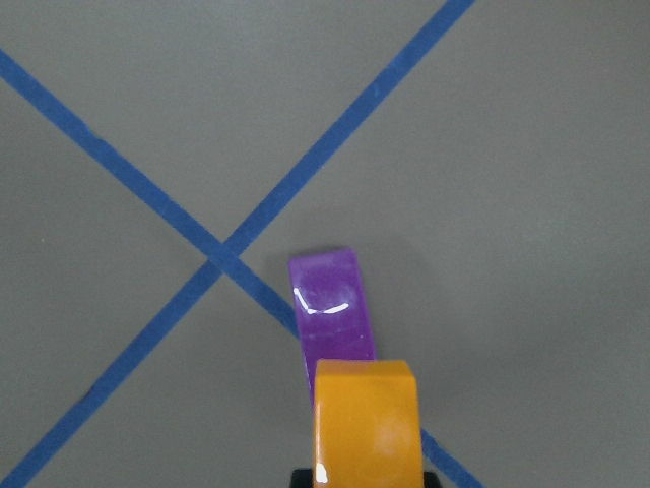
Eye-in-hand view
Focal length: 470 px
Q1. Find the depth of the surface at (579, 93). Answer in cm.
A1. 22.9

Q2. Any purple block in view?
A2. yes

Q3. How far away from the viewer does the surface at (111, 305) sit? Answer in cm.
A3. 22.7

